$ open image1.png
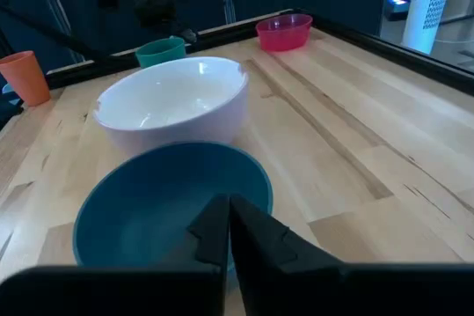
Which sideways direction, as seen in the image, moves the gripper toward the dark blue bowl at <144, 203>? Left
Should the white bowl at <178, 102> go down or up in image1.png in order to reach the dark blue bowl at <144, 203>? Down
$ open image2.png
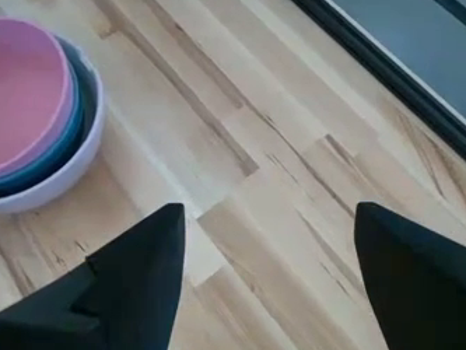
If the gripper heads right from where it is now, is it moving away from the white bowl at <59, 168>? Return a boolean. True
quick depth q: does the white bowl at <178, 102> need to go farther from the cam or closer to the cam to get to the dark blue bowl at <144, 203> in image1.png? Closer
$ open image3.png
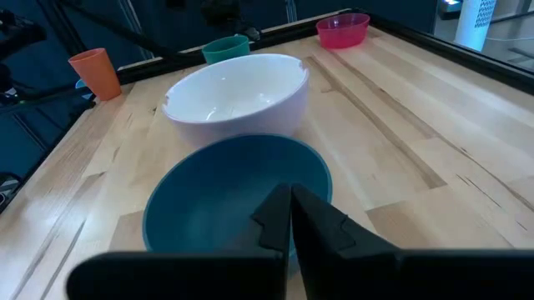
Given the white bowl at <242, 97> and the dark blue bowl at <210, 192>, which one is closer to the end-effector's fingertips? The dark blue bowl
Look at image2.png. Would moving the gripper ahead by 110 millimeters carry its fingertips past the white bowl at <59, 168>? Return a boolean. False
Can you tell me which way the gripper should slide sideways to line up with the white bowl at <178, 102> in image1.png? Left
